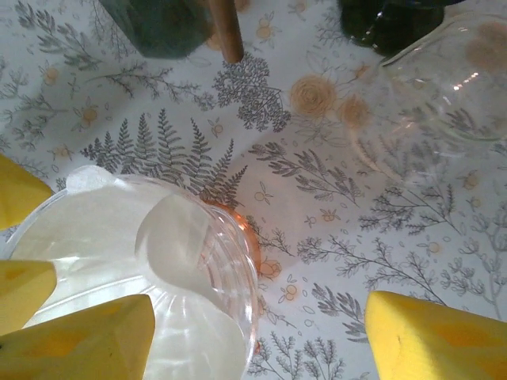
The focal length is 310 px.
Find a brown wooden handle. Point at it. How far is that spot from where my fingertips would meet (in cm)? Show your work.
Where the fingertips would meet: at (259, 307), depth ≈ 9.3 cm
Brown wooden handle: at (224, 15), depth ≈ 21.9 cm
Forward = object depth - fingertip depth = 21.9 - 9.3 = 12.6 cm
Right of the fingertips ≈ -2.3 cm
Down from the fingertips ≈ -16.0 cm
Distance = √(forward² + right² + down²) = √(12.6² + (-2.3)² + (-16.0)²) = 20.5 cm
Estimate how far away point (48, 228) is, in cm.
12.4
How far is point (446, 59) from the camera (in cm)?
28.4
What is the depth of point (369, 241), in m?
0.27
